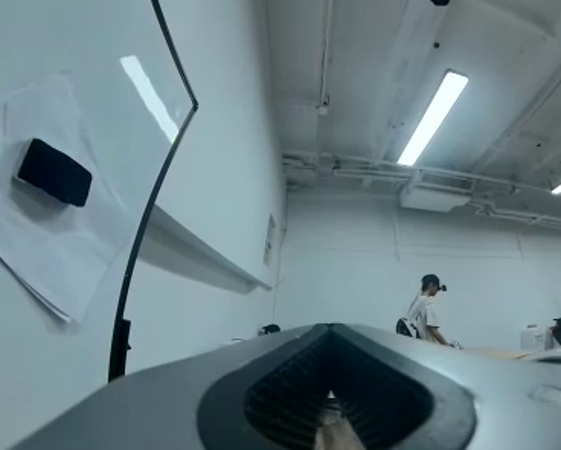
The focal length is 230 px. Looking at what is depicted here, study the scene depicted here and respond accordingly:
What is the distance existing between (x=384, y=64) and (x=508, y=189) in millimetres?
2715

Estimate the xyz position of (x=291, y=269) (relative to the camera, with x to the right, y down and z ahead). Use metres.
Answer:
(0.154, 0.638, 3.303)

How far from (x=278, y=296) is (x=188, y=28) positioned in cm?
303.0

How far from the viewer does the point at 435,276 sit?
2283 mm

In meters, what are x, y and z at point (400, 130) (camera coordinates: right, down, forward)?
(1.465, -1.213, 2.491)

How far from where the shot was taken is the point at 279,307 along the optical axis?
312.7 cm

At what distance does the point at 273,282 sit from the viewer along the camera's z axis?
3110 millimetres

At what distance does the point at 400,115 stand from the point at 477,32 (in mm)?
1239

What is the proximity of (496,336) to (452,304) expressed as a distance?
1.06 meters

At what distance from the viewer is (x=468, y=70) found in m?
1.59

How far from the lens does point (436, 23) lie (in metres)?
1.24

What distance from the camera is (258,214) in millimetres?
2153

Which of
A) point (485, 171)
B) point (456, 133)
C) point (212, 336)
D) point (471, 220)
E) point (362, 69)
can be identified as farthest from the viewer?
point (471, 220)

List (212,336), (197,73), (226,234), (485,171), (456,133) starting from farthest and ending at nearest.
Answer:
(485,171)
(456,133)
(212,336)
(226,234)
(197,73)

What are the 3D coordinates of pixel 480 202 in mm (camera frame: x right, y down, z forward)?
(3187, -362, 2796)

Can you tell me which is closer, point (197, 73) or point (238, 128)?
point (197, 73)

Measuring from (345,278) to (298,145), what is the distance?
1.96 meters

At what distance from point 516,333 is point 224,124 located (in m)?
5.00

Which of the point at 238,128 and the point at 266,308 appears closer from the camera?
the point at 238,128

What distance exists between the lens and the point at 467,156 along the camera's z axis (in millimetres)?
2615

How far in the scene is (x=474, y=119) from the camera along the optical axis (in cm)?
207.0

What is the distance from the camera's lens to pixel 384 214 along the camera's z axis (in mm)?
3439

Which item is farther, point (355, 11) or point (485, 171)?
point (485, 171)
